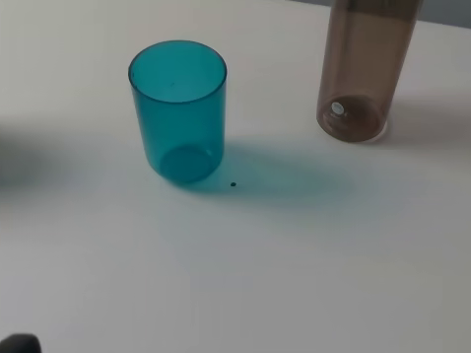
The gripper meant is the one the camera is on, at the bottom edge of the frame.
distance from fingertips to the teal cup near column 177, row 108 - 0.311 m
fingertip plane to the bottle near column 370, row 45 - 0.353 m
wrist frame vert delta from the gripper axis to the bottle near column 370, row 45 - up 0.006 m
